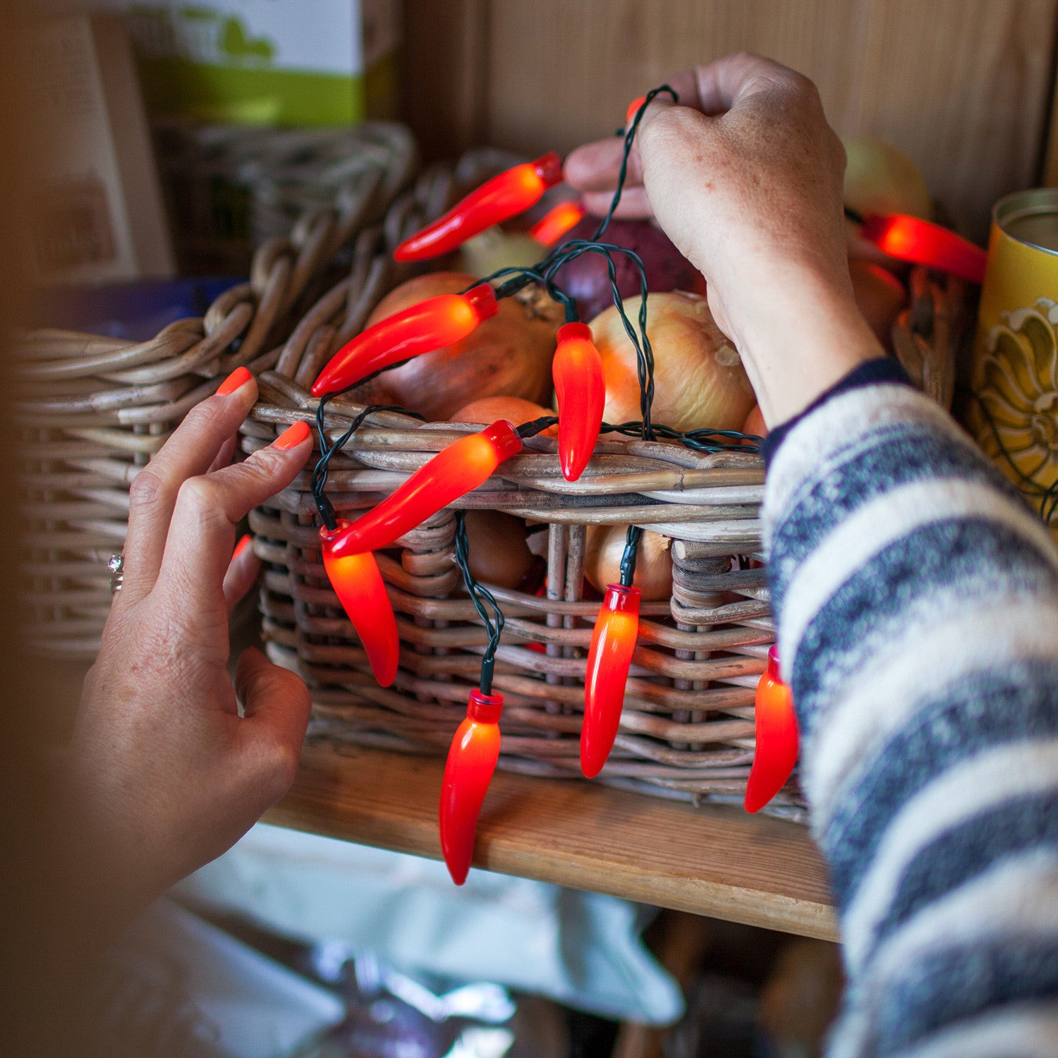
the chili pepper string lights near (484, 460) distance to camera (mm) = 548
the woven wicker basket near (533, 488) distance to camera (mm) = 572
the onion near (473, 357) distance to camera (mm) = 656
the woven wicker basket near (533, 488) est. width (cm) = 26.2
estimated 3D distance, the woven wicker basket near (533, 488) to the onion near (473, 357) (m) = 0.108
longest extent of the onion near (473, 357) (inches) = 3.5
